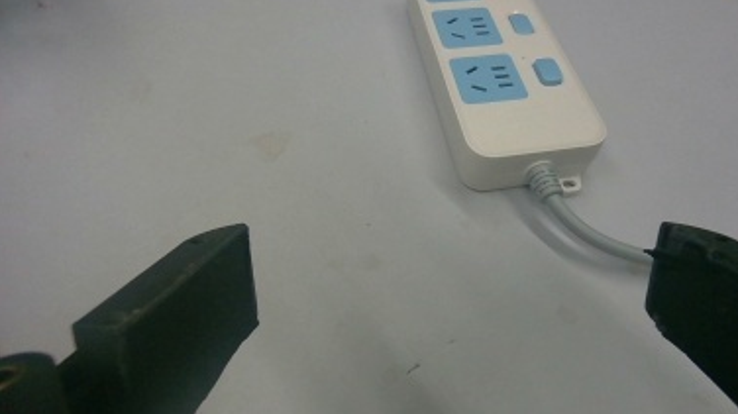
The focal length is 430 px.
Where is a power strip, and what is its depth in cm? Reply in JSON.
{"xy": [519, 116], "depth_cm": 20.5}
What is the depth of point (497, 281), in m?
0.19
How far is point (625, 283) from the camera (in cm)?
19.3
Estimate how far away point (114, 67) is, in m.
0.25
